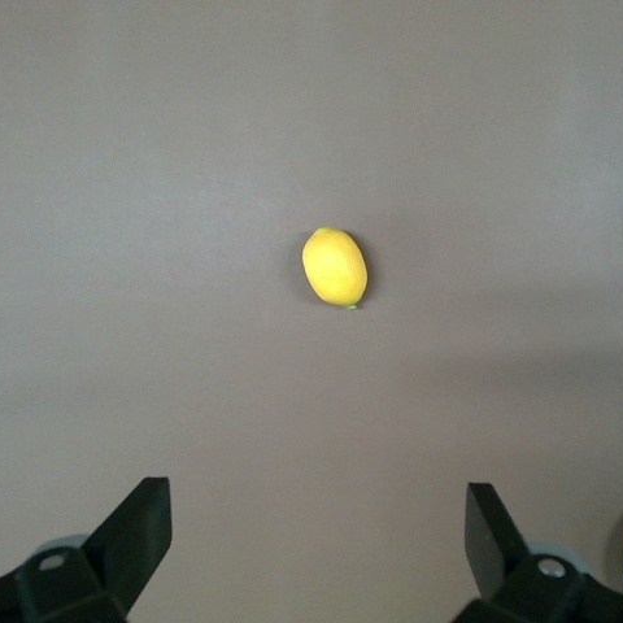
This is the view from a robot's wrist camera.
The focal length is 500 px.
How wide must the gripper open to fit around the lemon? 6.5 centimetres
